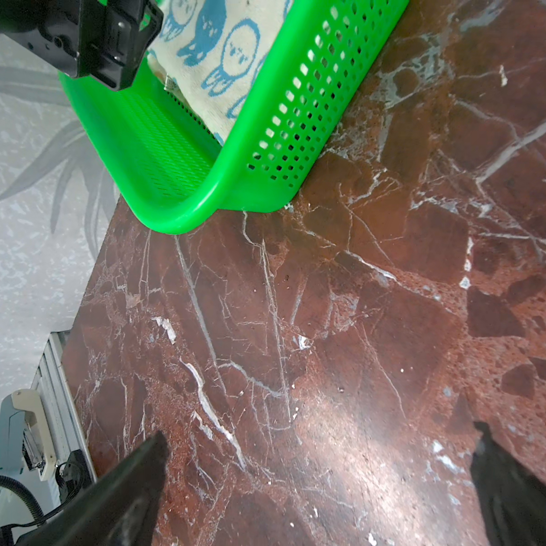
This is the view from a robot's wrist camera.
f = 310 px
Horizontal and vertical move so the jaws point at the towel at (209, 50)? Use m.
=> left by 0.093, then up by 0.133
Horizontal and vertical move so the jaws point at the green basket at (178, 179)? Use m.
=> left by 0.103, then up by 0.042
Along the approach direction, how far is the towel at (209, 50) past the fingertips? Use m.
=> 0.277
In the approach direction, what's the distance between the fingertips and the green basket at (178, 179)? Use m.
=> 0.185
